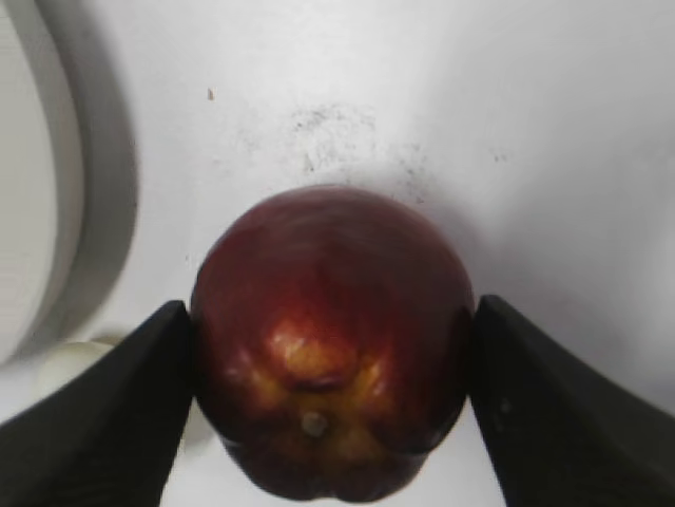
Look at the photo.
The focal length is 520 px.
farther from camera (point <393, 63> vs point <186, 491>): point <186, 491>
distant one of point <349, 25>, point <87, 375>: point <349, 25>
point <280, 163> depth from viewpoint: 16.3 cm
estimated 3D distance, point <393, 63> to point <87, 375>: 11.0 cm
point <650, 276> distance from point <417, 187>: 7.4 cm
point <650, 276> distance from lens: 15.5 cm
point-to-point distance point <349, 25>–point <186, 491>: 19.3 cm
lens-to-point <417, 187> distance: 15.8 cm
